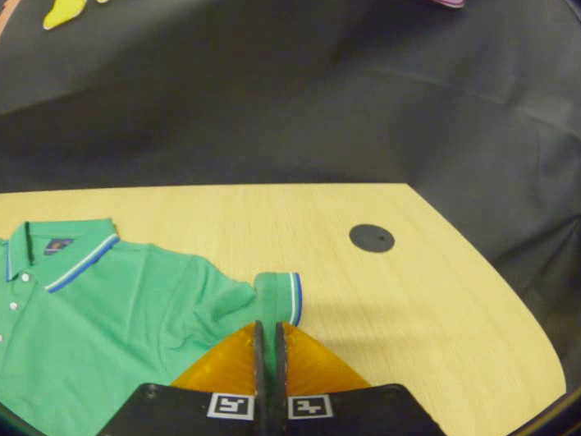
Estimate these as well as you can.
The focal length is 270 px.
Prompt: If I'm looking through this camera, how far away is the point at (x=66, y=144)? Report lengths in millimeters. Roughly is fine.
Response: 312 mm.

Prompt: What's the depth of the point at (x=460, y=77) in this frame? Report lengths in millimeters. Roughly is fine.
Response: 284 mm.

Prompt: How far off is the point at (x=155, y=172) from whoever took this picture? Report lengths in millimeters. Roughly is fine.
Response: 382 mm.

